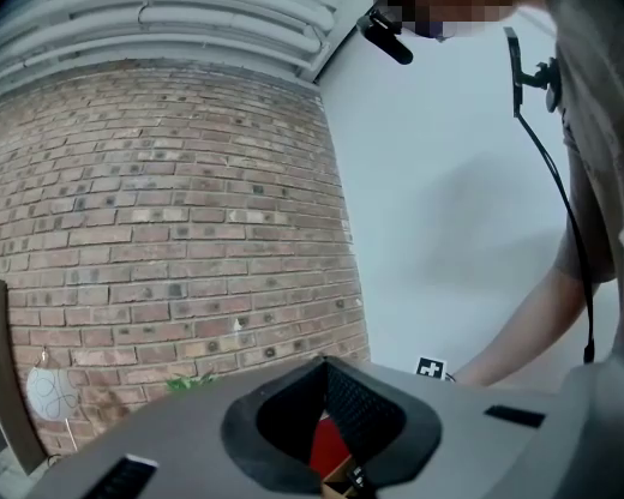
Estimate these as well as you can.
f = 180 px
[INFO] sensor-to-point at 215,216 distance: 57.1 centimetres
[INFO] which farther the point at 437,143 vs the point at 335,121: the point at 335,121
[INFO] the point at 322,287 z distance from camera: 69.7 centimetres
